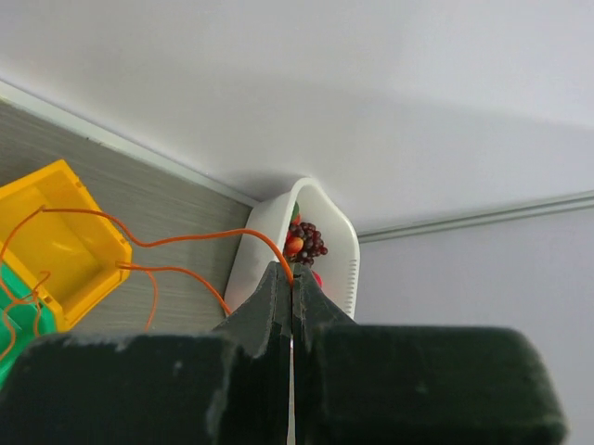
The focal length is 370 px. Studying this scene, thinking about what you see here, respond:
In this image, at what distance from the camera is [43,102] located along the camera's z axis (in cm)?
50.5

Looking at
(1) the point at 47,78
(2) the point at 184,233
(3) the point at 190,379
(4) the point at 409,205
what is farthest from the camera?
(4) the point at 409,205

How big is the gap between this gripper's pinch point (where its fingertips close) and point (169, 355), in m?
0.12

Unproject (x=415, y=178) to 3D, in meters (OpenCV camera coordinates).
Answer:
(0.244, -0.096, 0.757)

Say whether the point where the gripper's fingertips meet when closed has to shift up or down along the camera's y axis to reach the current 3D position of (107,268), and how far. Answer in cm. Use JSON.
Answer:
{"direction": "down", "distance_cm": 4.4}

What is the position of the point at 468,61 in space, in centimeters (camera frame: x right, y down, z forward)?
(21.1, -20.2, 44.7)

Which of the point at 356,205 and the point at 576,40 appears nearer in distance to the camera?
the point at 576,40

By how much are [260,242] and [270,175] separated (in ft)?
0.48

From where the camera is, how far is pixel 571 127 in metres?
0.57

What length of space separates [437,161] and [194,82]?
17.96 inches

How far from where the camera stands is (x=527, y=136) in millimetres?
601

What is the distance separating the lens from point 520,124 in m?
0.57

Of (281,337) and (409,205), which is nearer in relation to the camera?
(281,337)

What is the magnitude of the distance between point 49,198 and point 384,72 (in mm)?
468

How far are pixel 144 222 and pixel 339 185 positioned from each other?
1.325ft

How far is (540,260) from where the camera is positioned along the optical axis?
0.82 meters

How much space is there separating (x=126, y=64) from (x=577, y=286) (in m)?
0.94

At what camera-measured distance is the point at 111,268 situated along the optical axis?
0.51 metres

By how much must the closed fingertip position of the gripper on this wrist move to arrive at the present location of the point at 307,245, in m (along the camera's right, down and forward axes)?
(0.026, 0.030, 0.702)

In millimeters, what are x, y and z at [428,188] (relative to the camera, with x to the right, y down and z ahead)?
(287, -79, 802)

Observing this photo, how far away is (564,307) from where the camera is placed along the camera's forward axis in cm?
77.3

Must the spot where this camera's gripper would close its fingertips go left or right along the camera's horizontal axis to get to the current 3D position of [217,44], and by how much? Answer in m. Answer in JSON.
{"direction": "left", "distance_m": 0.091}

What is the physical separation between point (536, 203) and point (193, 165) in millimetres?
785

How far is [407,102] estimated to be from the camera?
52.3 centimetres

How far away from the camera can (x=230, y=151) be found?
25.95 inches

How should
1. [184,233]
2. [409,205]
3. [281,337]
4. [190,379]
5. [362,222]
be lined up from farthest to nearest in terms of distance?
[362,222] → [409,205] → [184,233] → [281,337] → [190,379]
